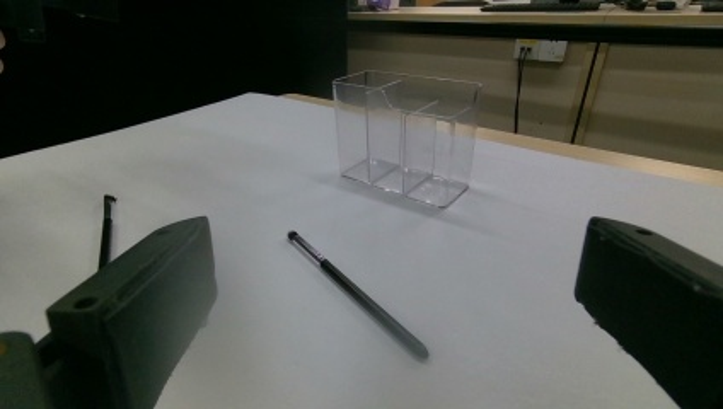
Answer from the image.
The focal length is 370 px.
Question: To pick up the organizer, how wide is it across (cm)?
Answer: 13.3

Question: Tell me which of the organizer and the pen at (x=403, y=336) is more distant from the lens.
Answer: organizer

Question: So how far away from us is the wall socket in this picture (cm)?
Answer: 130.7

